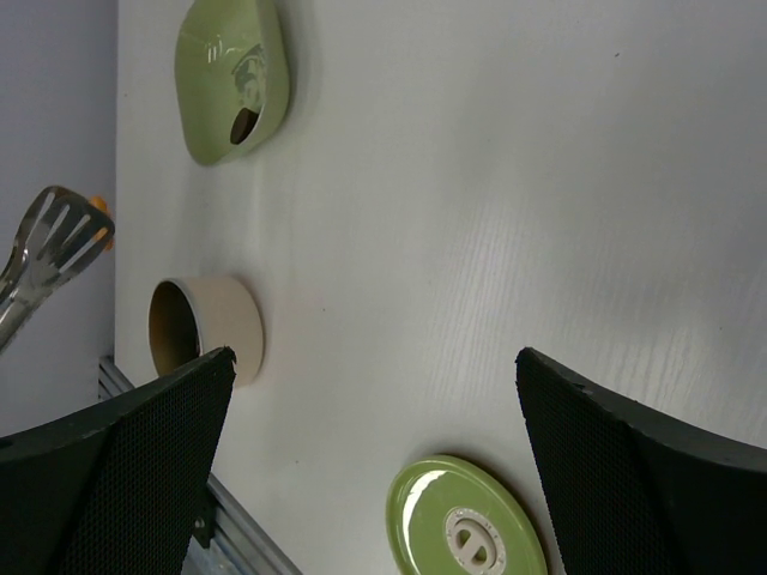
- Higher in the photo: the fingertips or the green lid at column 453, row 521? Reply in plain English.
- The fingertips are higher in the photo.
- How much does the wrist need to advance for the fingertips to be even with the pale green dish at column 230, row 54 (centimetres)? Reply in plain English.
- Still 36.0 cm.
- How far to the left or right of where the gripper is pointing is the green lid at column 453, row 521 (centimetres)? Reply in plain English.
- That's 4.7 cm right.
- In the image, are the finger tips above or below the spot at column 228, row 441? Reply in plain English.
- In the image, the finger tips are above the spot at column 228, row 441.
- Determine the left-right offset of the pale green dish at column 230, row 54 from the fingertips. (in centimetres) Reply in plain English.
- Close to 13.5 cm left.
